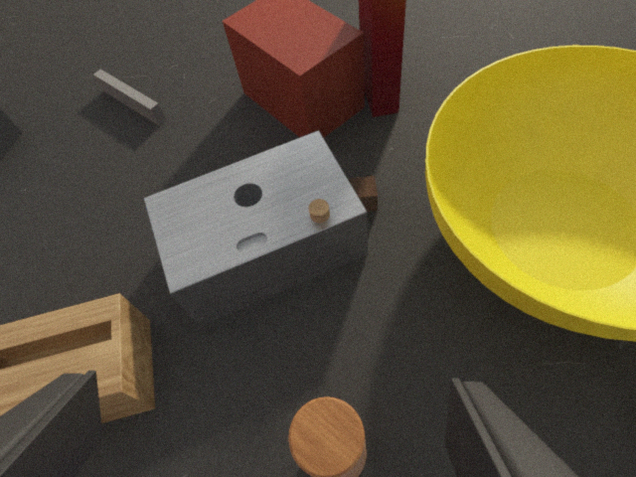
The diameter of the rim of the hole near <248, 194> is 1.9 centimetres.
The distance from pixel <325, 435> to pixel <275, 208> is 14.3 centimetres.
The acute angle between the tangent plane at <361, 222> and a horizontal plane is 90 degrees.
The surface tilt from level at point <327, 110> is 90 degrees.
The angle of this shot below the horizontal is 59 degrees.
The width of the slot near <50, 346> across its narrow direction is 1.3 centimetres.
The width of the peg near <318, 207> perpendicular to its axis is 1.3 centimetres.
